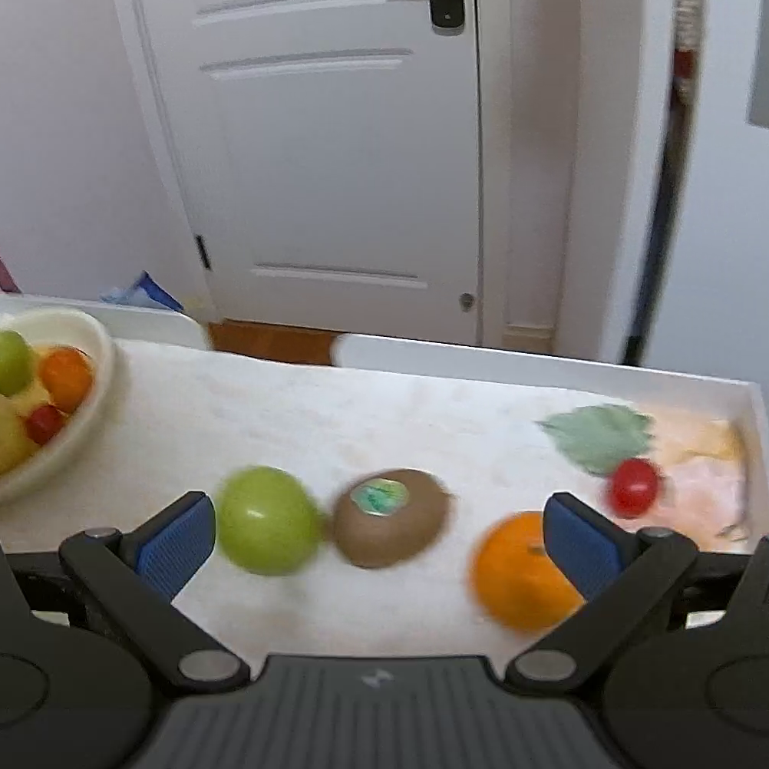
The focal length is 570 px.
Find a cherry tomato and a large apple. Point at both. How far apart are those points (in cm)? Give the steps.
Cherry tomato: pixel (634, 486), depth ~ 28.0 cm
Large apple: pixel (272, 524), depth ~ 26.6 cm
Difference in the image plane ~ 18.9 cm
Depth difference = 28.0 - 26.6 = 1.4 cm
Straight-line distance = sqrt(difference in the image plane**2 + depth difference**2) = sqrt(18.9**2 + 1.4**2) = 19.0 cm
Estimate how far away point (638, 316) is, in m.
0.39
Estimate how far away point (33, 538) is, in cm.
31.0
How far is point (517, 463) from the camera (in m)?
0.33
